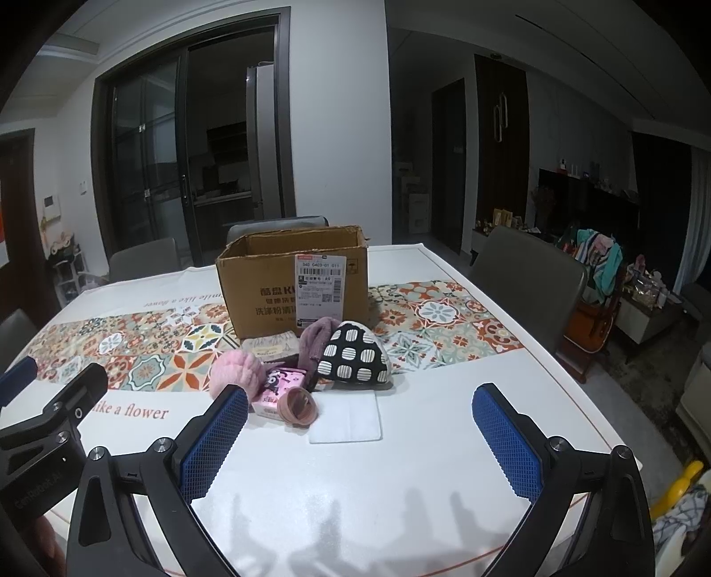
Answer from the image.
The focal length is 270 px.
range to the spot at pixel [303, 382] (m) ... 0.328
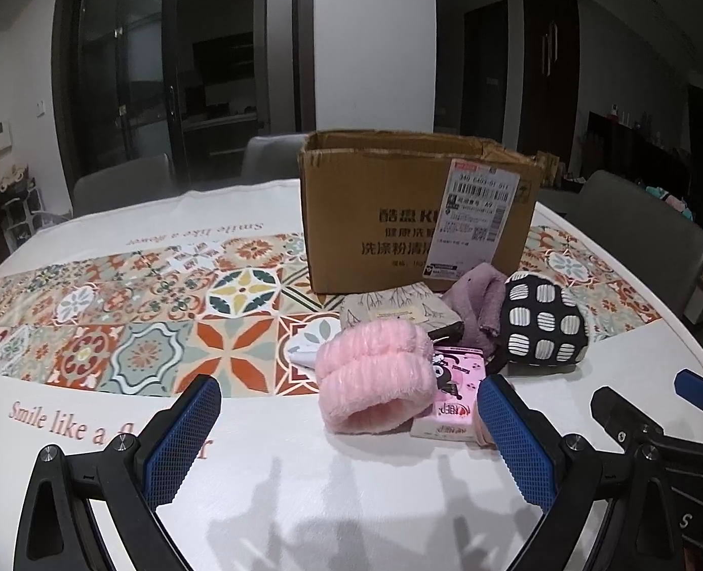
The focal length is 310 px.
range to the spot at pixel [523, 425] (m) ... 0.074
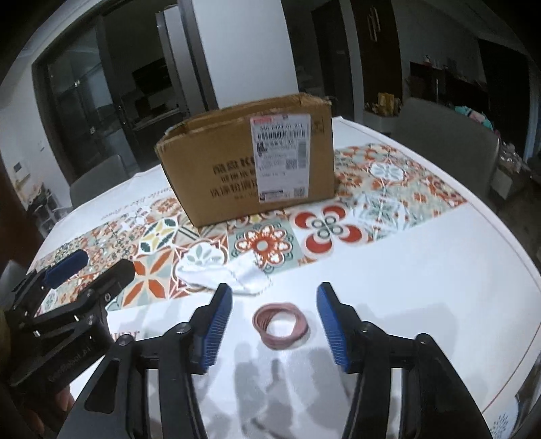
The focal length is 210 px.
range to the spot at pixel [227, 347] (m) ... 0.179
